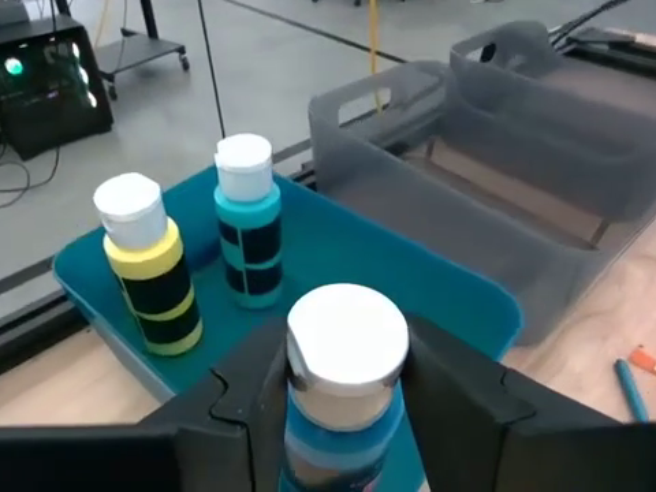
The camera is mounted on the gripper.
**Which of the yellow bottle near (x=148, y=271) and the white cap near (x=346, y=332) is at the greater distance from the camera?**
The yellow bottle.

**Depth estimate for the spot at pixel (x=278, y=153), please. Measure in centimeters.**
197.8 cm.

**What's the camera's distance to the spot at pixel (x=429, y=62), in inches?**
13.4 in.

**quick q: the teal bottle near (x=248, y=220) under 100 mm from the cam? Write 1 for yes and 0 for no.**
0

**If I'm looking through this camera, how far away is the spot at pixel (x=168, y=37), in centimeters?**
307.6 cm.

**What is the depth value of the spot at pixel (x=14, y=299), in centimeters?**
131.9 cm.

